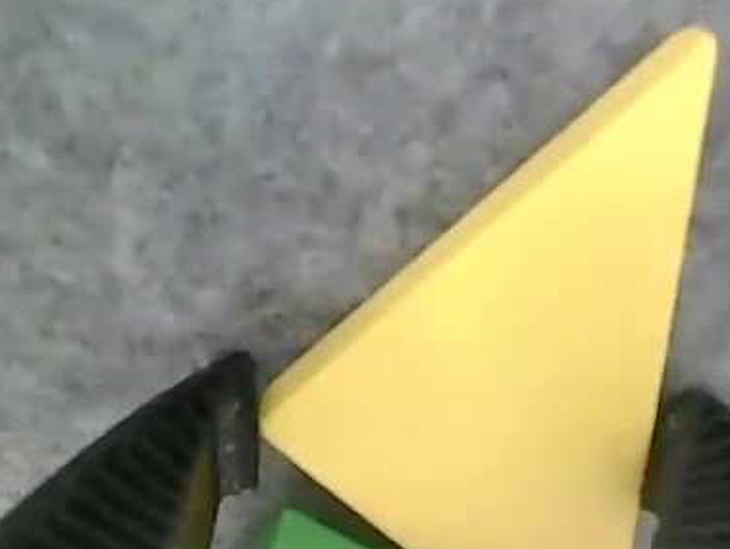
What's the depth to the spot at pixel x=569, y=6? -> approximately 9.5 centimeters
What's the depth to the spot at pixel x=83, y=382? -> approximately 11.8 centimeters
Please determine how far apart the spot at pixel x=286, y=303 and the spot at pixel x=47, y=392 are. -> approximately 3.6 centimeters
